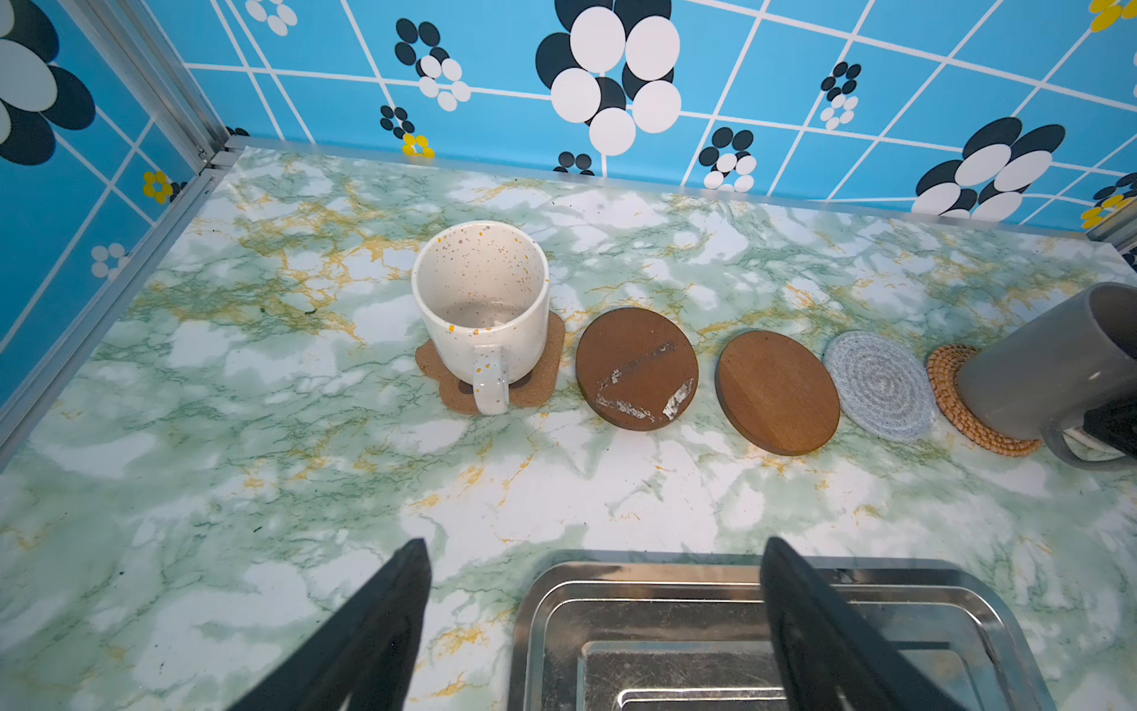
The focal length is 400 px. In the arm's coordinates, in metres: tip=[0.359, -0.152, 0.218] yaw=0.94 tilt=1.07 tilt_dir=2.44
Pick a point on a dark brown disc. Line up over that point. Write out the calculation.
Dark brown disc: at (637, 366)
Going straight down, the gripper lands at: (550, 599)
Gap right in the picture: about 0.068 m
Gap up in the picture: about 0.161 m
Picture right, in the arm's axes = (cos(yaw), sin(yaw)) = (cos(0.94), sin(0.94)) = (0.590, 0.808)
Picture up, in the arm's axes = (-sin(yaw), cos(yaw)) = (-0.808, 0.590)
Move = gap right * picture right + gap up * picture up = 0.068 * (0.590, 0.808) + 0.161 * (-0.808, 0.590) = (-0.090, 0.150) m
Target = tip + move = (0.359, -0.152) + (-0.090, 0.150) = (0.269, -0.002) m
Distance to move = sqrt((-0.090)^2 + 0.150^2) = 0.175 m
Lined up already (within 0.02 m)? 0.175 >= 0.02, so no
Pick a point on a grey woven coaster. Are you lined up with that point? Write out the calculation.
Grey woven coaster: at (878, 374)
Going straight down, the gripper lands at: (550, 599)
Gap right in the picture: about 0.302 m
Gap up in the picture: about 0.167 m
Picture right, in the arm's axes = (cos(yaw), sin(yaw)) = (cos(0.94), sin(0.94)) = (0.590, 0.808)
Picture up, in the arm's axes = (-sin(yaw), cos(yaw)) = (-0.808, 0.590)
Move = gap right * picture right + gap up * picture up = 0.302 * (0.590, 0.808) + 0.167 * (-0.808, 0.590) = (0.043, 0.343) m
Target = tip + move = (0.359, -0.152) + (0.043, 0.343) = (0.402, 0.191) m
Distance to move = sqrt(0.043^2 + 0.343^2) = 0.346 m
Lined up (within 0.02 m)? 0.346 >= 0.02, so no
